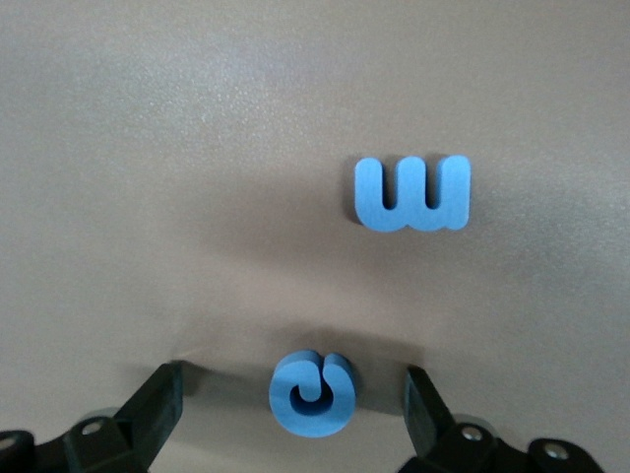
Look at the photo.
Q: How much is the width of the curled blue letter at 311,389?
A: about 3cm
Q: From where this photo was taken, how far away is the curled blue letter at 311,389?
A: about 14cm
